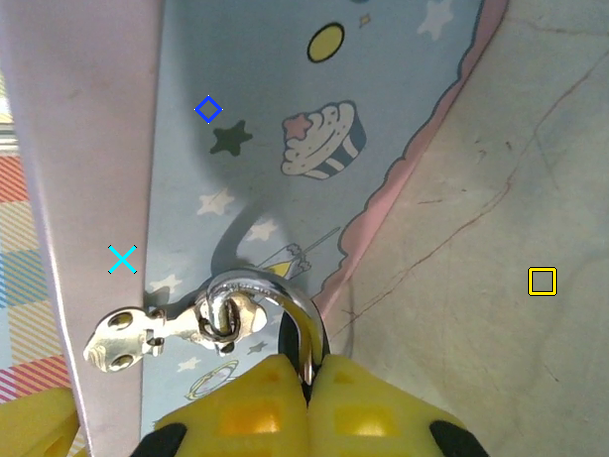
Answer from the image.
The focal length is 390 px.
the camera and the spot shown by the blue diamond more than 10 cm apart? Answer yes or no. no
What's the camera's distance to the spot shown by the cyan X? about 6.9 cm
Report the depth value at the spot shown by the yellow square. about 6.9 cm
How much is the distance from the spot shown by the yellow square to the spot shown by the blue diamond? about 6.4 cm
